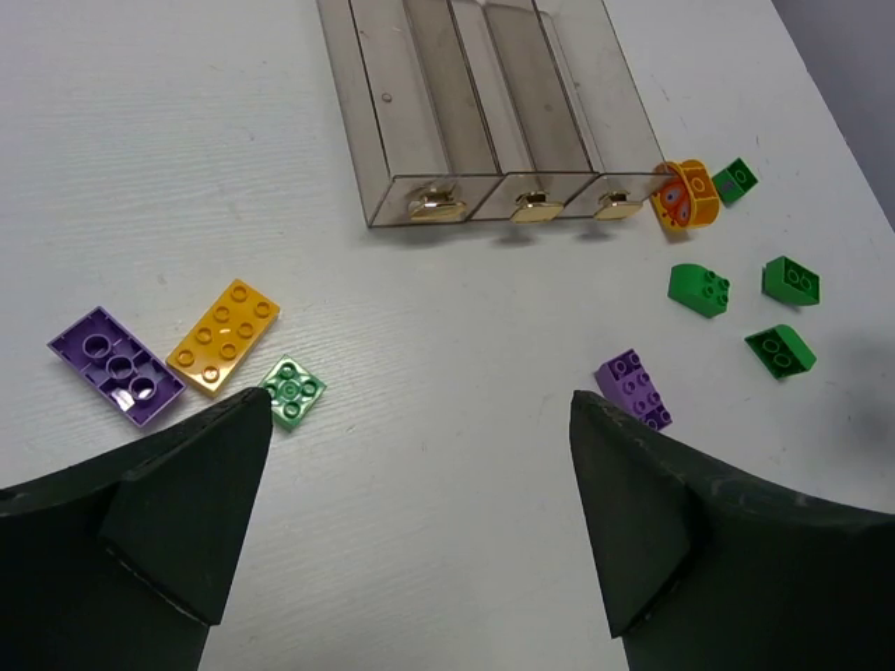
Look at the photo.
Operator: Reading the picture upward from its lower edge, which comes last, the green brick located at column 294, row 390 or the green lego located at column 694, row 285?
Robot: The green lego.
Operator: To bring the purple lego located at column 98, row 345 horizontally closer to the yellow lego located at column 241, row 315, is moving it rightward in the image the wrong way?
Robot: No.
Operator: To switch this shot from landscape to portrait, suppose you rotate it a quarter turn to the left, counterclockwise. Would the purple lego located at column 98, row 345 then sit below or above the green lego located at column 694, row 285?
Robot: Below.
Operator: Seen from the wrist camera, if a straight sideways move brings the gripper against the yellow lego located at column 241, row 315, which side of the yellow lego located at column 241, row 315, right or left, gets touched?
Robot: Right.
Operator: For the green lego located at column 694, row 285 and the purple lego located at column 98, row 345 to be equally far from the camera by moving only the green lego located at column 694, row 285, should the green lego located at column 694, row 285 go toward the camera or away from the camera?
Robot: Toward the camera.
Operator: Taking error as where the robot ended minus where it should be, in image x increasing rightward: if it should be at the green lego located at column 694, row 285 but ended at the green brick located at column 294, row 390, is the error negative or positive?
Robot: Negative.
